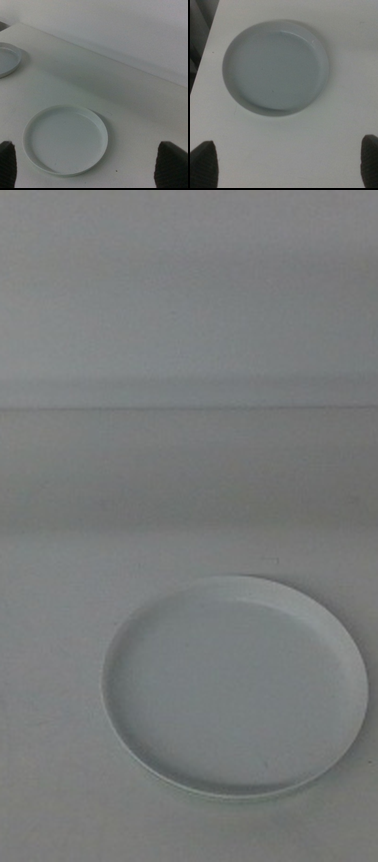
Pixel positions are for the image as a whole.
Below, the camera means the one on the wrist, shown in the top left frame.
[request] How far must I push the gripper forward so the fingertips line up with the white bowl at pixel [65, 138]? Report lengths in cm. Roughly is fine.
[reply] ~36 cm
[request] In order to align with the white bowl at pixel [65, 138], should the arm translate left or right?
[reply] Left
